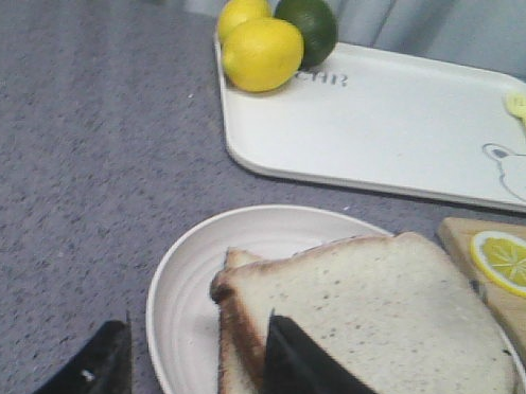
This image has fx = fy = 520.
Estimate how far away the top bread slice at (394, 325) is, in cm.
25.0
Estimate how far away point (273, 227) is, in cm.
33.5
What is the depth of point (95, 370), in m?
0.091
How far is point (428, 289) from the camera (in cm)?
26.1
